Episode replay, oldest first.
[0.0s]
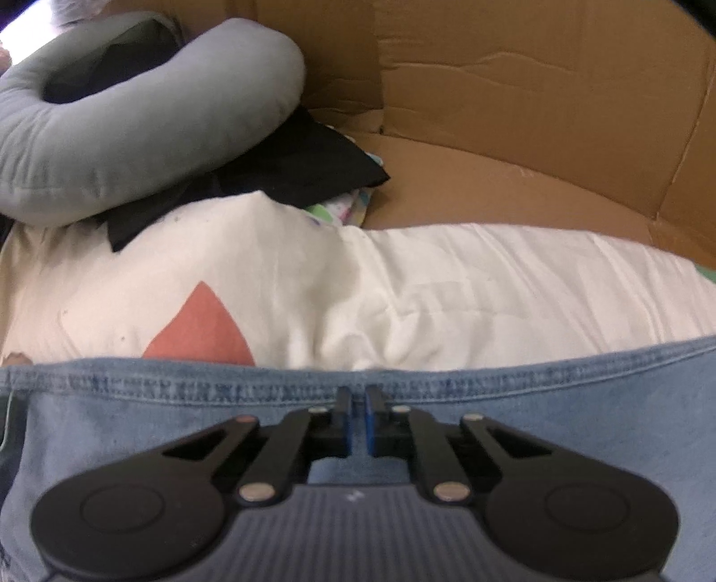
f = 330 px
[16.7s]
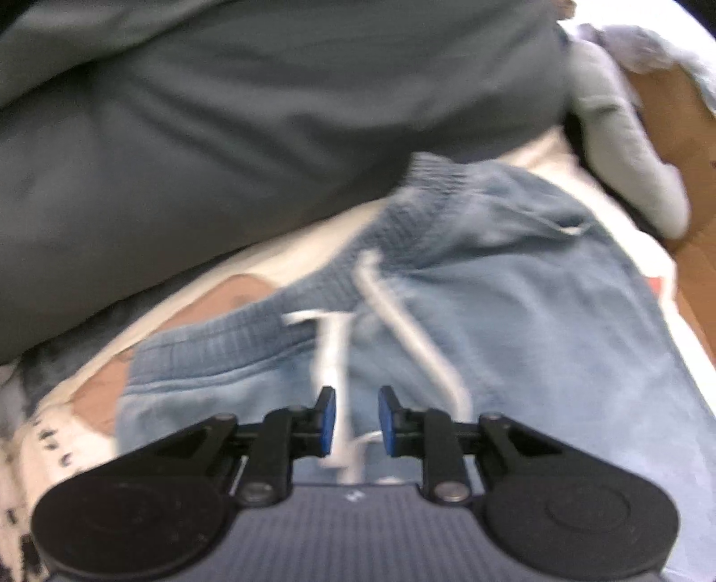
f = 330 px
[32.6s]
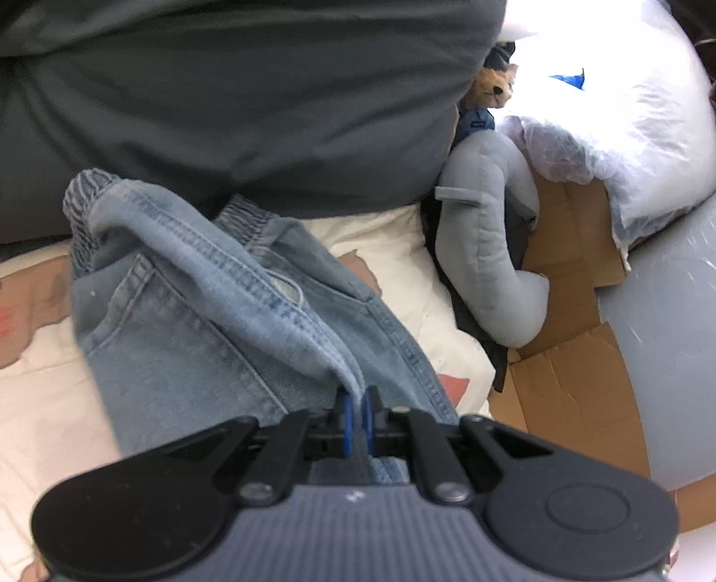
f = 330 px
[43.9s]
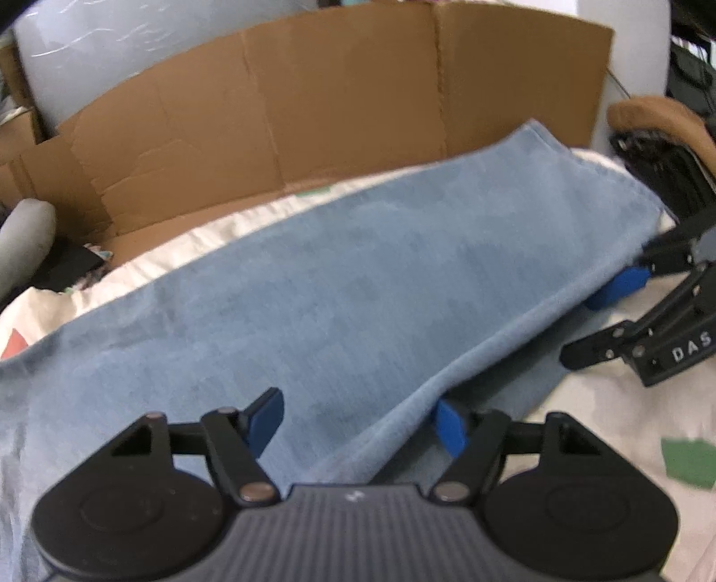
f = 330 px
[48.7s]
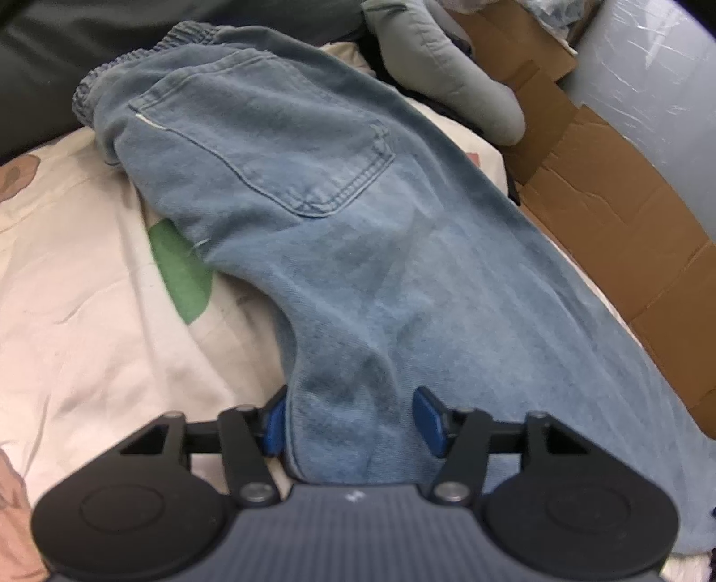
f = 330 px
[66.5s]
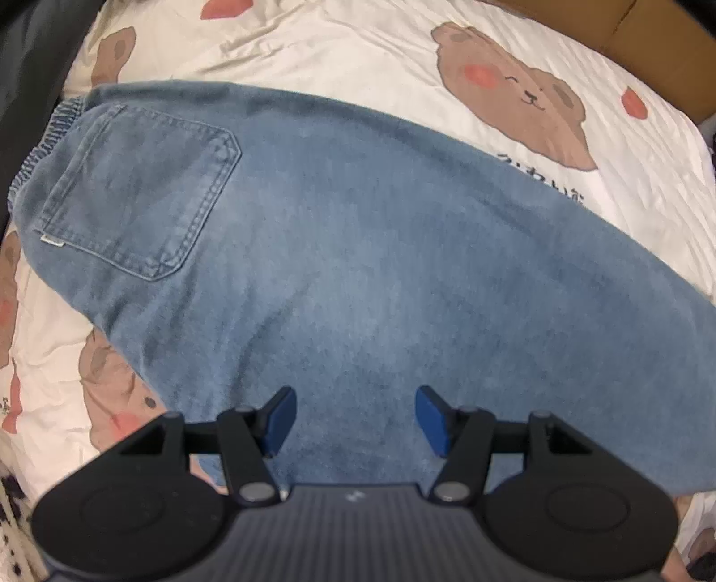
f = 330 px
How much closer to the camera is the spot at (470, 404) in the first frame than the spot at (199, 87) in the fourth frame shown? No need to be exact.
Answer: 0.16 m
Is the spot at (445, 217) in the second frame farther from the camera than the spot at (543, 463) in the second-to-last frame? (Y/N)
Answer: Y
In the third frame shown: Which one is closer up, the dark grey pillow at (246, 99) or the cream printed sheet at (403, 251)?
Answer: the dark grey pillow
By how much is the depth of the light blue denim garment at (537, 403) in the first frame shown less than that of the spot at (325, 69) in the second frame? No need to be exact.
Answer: 0.04 m
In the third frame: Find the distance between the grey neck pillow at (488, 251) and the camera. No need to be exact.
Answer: roughly 0.39 m
